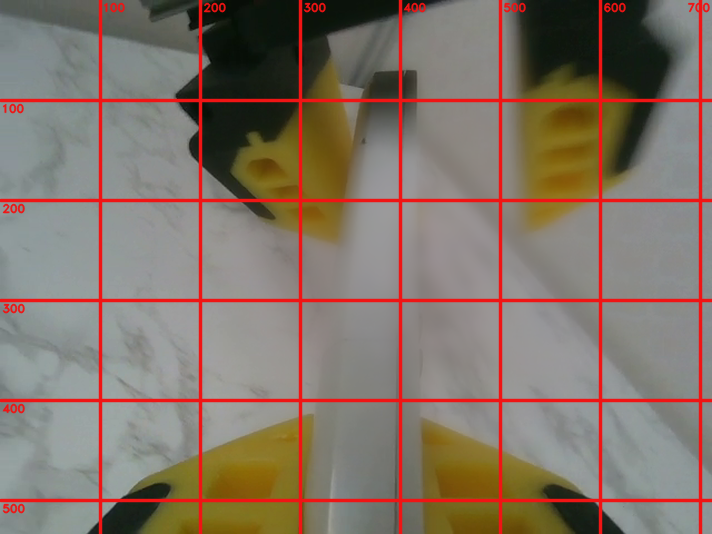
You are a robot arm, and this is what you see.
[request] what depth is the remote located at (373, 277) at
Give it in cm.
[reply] ~7.9 cm
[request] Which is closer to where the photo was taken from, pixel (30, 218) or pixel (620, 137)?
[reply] pixel (620, 137)
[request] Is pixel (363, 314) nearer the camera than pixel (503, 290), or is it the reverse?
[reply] pixel (363, 314)
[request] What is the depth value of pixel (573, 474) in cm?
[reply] ~37.1 cm
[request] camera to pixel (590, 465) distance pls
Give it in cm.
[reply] ~38.8 cm
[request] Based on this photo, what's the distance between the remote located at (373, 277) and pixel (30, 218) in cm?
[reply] ~31.7 cm
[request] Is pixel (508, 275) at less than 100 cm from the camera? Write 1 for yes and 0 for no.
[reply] 1
